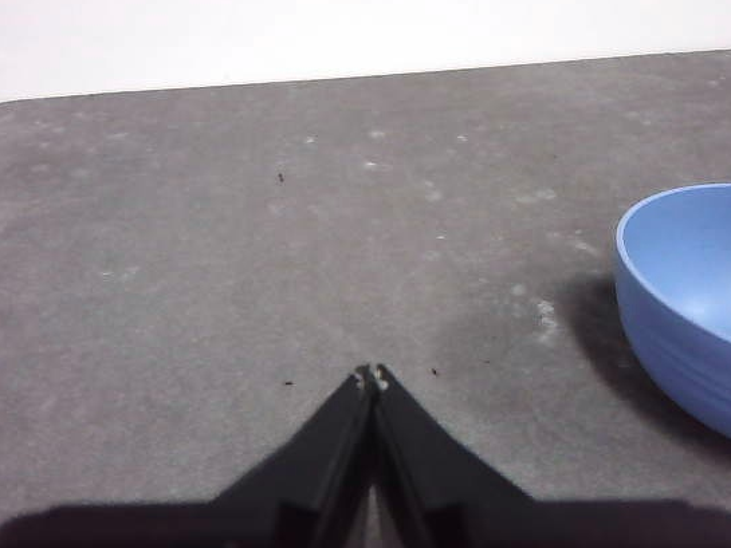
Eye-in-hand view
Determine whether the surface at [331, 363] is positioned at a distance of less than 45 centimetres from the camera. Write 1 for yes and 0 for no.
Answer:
1
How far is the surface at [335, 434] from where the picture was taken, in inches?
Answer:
3.9
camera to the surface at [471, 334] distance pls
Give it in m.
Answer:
0.337
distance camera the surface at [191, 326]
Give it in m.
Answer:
0.351
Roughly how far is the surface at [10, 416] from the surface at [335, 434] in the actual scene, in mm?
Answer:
263
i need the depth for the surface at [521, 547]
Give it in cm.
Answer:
5.3
